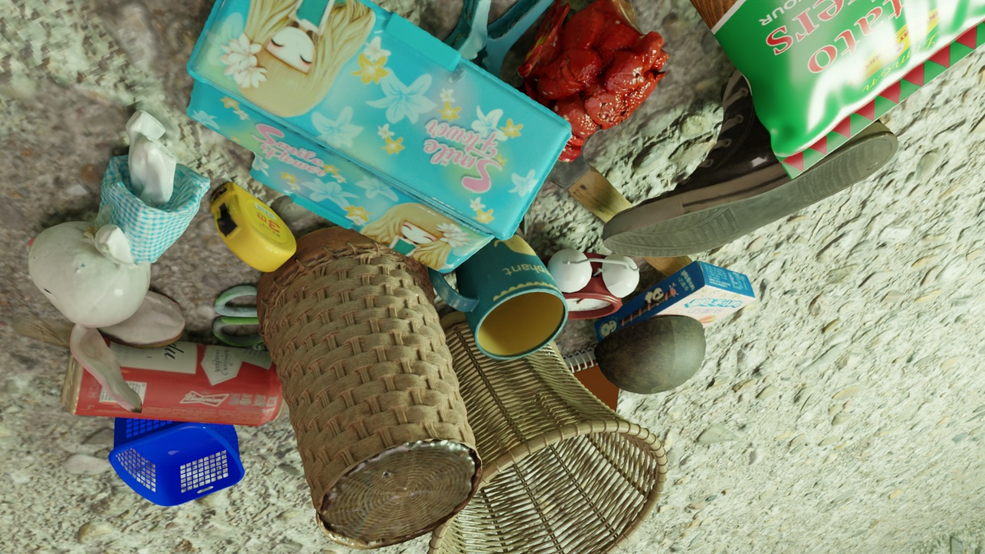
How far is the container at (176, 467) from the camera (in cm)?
66.3
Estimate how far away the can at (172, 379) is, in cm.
59.5
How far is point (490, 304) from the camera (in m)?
0.57
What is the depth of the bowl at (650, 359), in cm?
76.4
